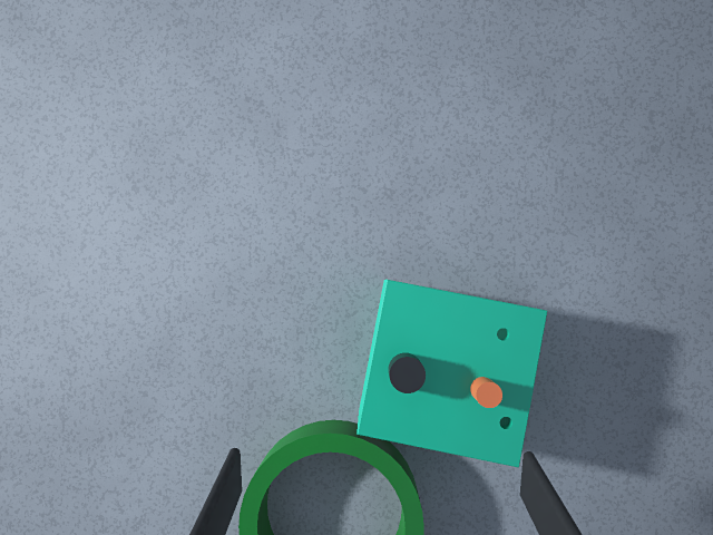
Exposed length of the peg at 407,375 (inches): 0.5
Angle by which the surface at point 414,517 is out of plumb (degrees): 90
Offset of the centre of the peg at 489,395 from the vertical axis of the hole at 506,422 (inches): 0.7
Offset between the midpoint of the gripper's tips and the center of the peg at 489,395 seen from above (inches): 2.1
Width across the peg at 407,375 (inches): 0.6
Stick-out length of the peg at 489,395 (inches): 0.5
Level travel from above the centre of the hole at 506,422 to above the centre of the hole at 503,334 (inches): 1.6
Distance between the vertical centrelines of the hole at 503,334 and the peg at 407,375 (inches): 2.0
